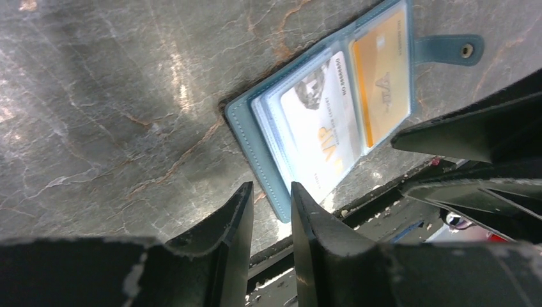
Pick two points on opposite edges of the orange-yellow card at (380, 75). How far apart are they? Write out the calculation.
Physical span ≈ 8.7 cm
Opposite edges: (378, 24), (384, 137)
Span in the image = √((384 − 378)² + (137 − 24)²) = 113 px
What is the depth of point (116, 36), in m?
0.106
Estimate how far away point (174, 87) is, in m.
0.126
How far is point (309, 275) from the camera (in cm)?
7.9
